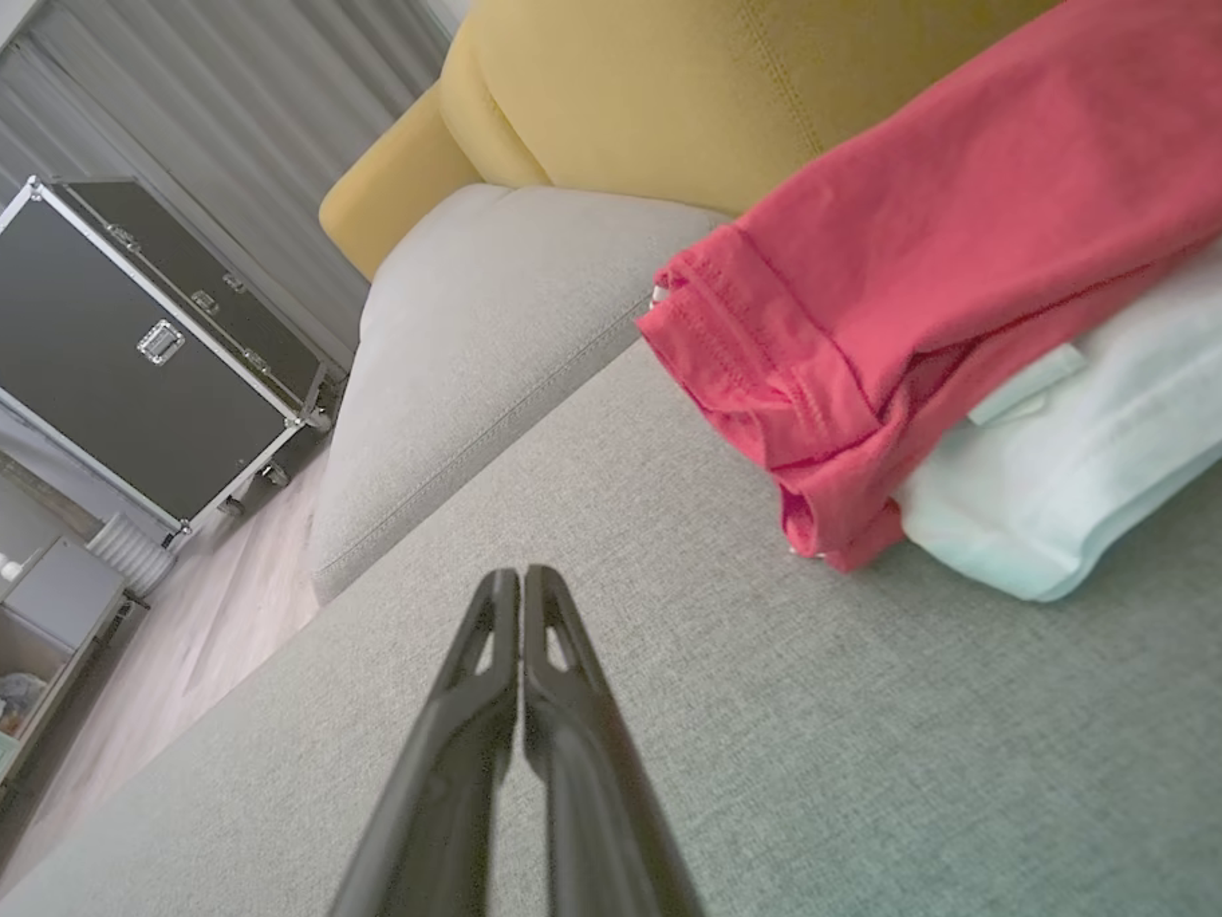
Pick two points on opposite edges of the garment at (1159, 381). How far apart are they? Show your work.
Physical size ≈ 3.7 cm
Endpoints: (1114, 318), (1216, 460)
Apparent size = √((1216 - 1114)² + (460 - 318)²) = 175 px
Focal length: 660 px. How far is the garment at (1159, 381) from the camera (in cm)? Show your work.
Depth = focal length × physical size / apparent size = 660 × 3.7 / 175 = 14.0 cm
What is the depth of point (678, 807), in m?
0.172
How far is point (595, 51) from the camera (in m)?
0.678
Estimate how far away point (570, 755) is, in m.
0.070
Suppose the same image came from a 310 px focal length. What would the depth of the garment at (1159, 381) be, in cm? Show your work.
Depth = focal length × physical size / apparent size = 310 × 3.7 / 175 = 6.6 cm
